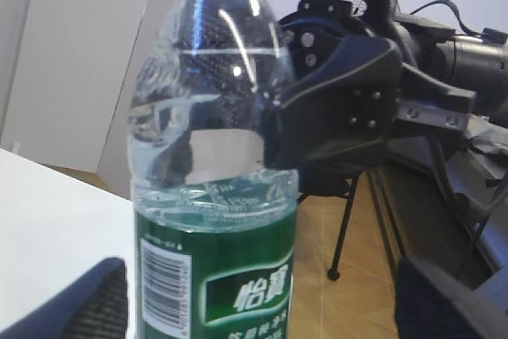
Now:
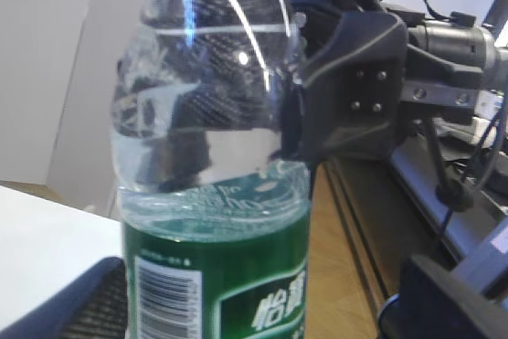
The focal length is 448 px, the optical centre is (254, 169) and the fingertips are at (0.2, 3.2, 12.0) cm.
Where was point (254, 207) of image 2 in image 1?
[242, 205]
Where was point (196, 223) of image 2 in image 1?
[191, 215]
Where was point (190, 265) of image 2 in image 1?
[182, 250]
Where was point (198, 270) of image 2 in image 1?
[189, 255]
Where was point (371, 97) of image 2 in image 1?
[366, 114]
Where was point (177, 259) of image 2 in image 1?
[172, 243]
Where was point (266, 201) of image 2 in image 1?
[254, 200]
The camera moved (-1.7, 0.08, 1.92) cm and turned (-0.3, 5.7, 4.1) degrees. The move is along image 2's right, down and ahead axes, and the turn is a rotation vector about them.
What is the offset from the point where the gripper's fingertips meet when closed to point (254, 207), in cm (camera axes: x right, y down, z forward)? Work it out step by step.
Same point in image 1: (242, 205)
Lens distortion: small
Without the rotation = (242, 205) rotated by (0.3, -5.7, -4.1) degrees = (200, 205)
Parallax in x = 200 − 254 = -54 px
Pixels from centre = 200 − 254 = -54 px
Depth = (focal length × move right − pixels from centre × move ahead) ÷ parallax = (448 × (-1.7) − (-54) × 1.92) ÷ (-54) = (-761.6 − (-103.68)) ÷ (-54) = -657.92 ÷ (-54) = 12.2 cm
Right of the camera = (x − centre x) × depth ÷ focal length = (254 − 254) × 12.2 ÷ 448 = 0.0 cm
Down from the camera = (y − centre y) × depth ÷ focal length = (207 − 169) × 12.2 ÷ 448 = 1.0 cm
From the fingertips = (right, down, depth) − fingertips = (0.0, 1.0, 12.2) − (0.2, 3.2, 12.0) = (-0.2, -2.2, 0.2) cm
Is that point where the fingertips would close? no
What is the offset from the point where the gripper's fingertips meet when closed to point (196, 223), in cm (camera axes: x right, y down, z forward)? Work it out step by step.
Same point in image 1: (191, 215)
Lens distortion: small
Without the rotation = (191, 215) rotated by (0.3, -5.7, -4.1) degrees = (148, 220)
Parallax in x = 148 − 196 = -48 px
Pixels from centre = 148 − 254 = -106 px
Depth = (focal length × move right − pixels from centre × move ahead) ÷ parallax = (448 × (-1.7) − (-106) × 1.92) ÷ (-48) = (-761.6 − (-203.52)) ÷ (-48) = -558.08 ÷ (-48) = 11.6 cm
Right of the camera = (x − centre x) × depth ÷ focal length = (196 − 254) × 11.6 ÷ 448 = -1.5 cm
Down from the camera = (y − centre y) × depth ÷ focal length = (223 − 169) × 11.6 ÷ 448 = 1.4 cm
From the fingertips = (right, down, depth) − fingertips = (-1.5, 1.4, 11.6) − (0.2, 3.2, 12.0) = (-1.7, -1.8, -0.4) cm
Is that point where the fingertips would close? no
